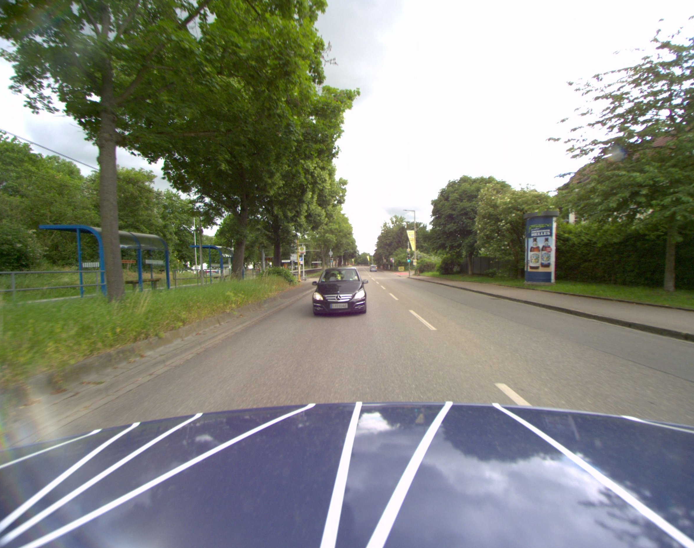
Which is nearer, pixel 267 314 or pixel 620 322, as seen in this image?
pixel 620 322

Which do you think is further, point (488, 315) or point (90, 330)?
point (488, 315)

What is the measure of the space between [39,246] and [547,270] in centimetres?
3136

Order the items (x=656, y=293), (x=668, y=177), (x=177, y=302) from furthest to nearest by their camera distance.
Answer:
(x=656, y=293) → (x=668, y=177) → (x=177, y=302)

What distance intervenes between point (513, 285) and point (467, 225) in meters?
7.84

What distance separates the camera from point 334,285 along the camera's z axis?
902 cm

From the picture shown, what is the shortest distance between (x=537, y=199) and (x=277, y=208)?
15361 millimetres

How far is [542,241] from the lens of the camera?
13572 millimetres

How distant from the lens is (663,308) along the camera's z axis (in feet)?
25.0

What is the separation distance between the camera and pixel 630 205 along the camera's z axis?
8.19 meters

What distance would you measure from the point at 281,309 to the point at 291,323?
122 inches

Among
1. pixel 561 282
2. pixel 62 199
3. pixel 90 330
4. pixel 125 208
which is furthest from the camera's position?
pixel 125 208

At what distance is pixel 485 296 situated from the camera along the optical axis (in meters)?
13.8

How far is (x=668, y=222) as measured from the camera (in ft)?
27.3

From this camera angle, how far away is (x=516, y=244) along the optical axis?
771 inches

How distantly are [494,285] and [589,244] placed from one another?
5.48 metres

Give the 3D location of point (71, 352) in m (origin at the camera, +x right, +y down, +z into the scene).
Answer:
(-3.98, 1.14, 4.09)

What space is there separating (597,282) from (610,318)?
8907 mm

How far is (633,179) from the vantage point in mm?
7317

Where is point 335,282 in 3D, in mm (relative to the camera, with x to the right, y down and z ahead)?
(-437, 333, 10605)

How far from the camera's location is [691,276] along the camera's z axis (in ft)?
32.0

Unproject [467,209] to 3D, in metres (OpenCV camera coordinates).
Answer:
(10.26, -5.45, 22.05)
